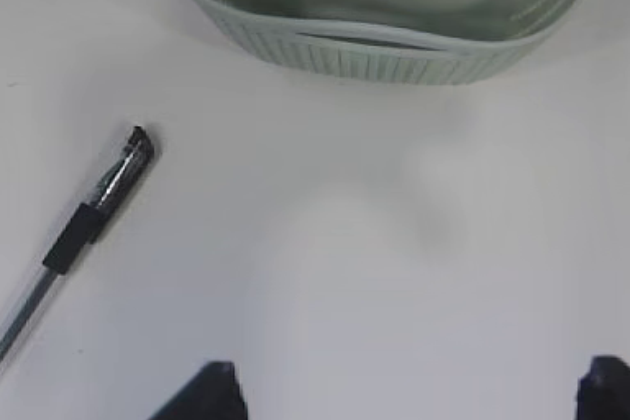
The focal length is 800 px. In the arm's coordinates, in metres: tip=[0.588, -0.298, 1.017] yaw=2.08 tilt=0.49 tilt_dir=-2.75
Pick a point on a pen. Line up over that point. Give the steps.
Pen: pixel (94, 212)
Going straight down, the gripper lands at: (364, 302)
Offset right in the image ≈ -0.112 m
Offset up in the image ≈ 0.038 m
Image right, in the arm's axes = (cos(yaw), sin(yaw)) = (cos(2.08), sin(2.08)) = (-0.487, 0.873)
Image up, in the arm's axes = (-sin(yaw), cos(yaw)) = (-0.873, -0.487)
Move = offset right · image right + offset up · image up = -0.112 · (-0.487, 0.873) + 0.038 · (-0.873, -0.487) = (0.021, -0.116) m
Target = tip + move = (0.588, -0.298) + (0.021, -0.116) = (0.609, -0.414) m
Distance to move = √(0.021² + (-0.116)²) = 0.118 m
Lined up already (within 0.02 m)? 0.118 ≥ 0.02, so no
